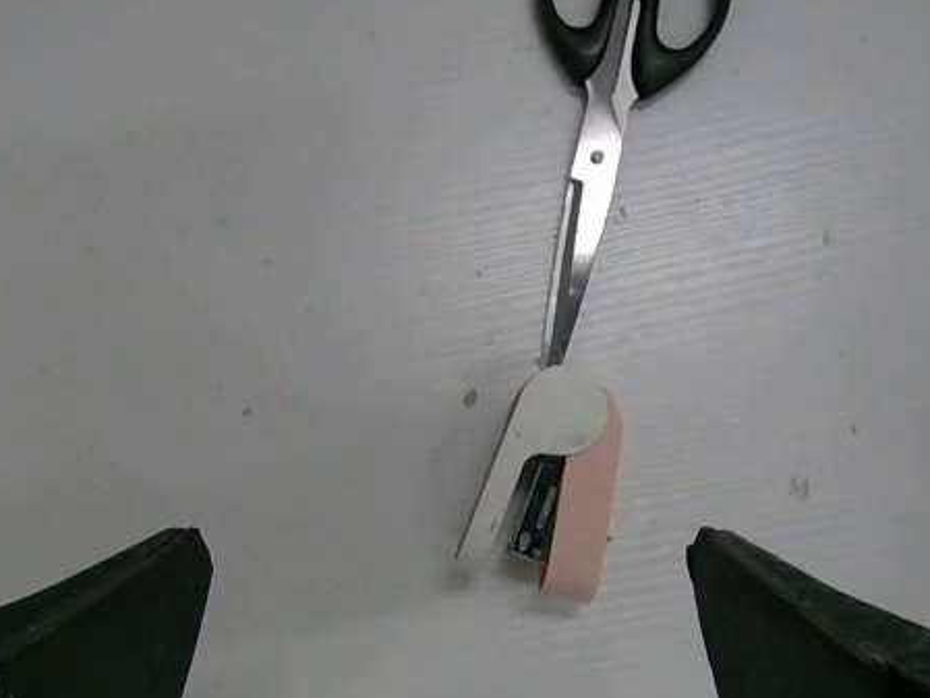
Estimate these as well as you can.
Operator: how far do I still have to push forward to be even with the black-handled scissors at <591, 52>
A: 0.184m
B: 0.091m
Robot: A
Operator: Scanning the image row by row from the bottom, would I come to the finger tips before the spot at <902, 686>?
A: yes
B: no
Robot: B
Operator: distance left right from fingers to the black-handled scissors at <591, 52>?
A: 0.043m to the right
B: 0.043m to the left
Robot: A
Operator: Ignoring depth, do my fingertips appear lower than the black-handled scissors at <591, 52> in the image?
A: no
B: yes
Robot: B
